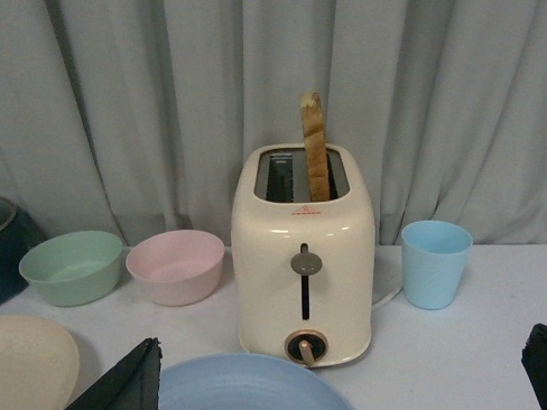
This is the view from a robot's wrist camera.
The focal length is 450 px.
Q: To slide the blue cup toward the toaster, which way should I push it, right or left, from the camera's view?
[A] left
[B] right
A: [A] left
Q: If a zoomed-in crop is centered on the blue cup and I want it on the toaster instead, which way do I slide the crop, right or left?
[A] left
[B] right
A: [A] left
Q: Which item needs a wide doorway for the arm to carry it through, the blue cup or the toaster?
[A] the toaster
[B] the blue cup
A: [A] the toaster
